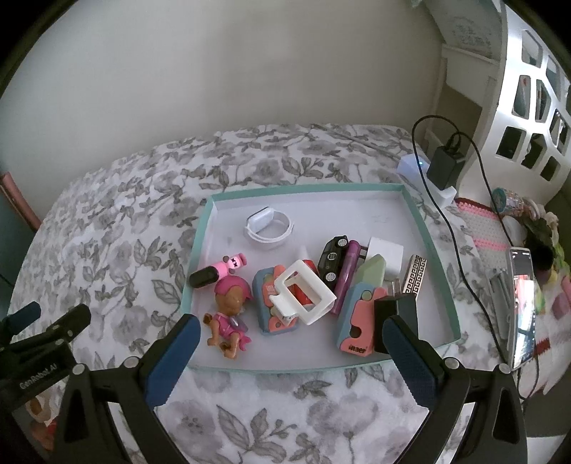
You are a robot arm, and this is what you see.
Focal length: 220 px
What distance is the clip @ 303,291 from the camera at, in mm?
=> 199 mm
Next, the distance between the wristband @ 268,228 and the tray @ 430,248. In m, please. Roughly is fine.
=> 0.21 m
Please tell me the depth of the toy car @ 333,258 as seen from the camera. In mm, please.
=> 225 mm
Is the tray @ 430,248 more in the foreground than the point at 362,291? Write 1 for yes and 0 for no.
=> 0
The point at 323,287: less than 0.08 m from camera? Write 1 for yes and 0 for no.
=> 0
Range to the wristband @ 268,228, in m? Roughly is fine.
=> 0.29 m
